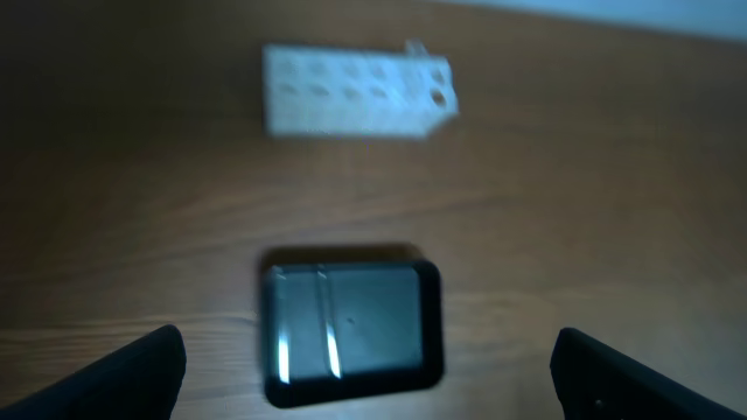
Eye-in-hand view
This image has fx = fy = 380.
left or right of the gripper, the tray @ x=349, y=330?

From what I can see, left.

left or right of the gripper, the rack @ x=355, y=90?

From what I can see, left.

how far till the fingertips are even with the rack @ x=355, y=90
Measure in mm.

289 mm ahead.

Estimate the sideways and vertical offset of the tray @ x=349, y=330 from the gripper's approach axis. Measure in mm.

It's 32 mm left and 219 mm down.

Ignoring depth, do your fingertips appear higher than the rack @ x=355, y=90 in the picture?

No.

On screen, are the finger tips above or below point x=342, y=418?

The finger tips appear above point x=342, y=418 in the picture.

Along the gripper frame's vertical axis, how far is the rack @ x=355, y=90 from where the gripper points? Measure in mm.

18 mm up.

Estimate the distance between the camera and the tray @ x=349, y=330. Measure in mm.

Its depth is about 402 mm.

